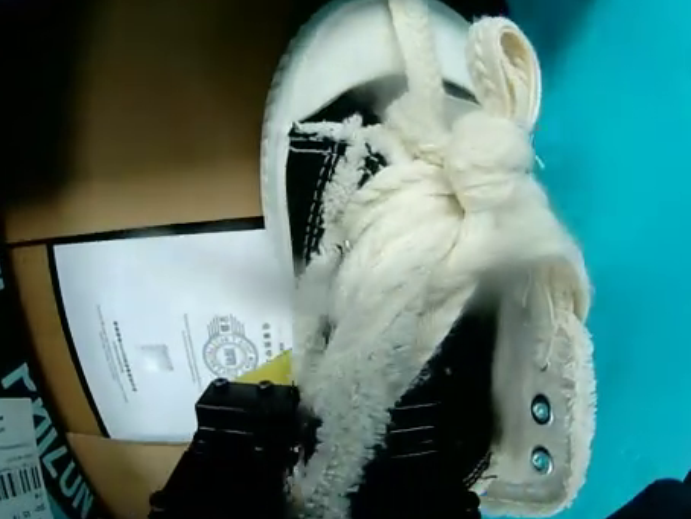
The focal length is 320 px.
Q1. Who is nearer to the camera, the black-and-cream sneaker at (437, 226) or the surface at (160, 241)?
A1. the black-and-cream sneaker at (437, 226)

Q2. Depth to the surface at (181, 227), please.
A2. 11.9 cm

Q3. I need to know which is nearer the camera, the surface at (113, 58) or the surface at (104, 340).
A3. the surface at (113, 58)

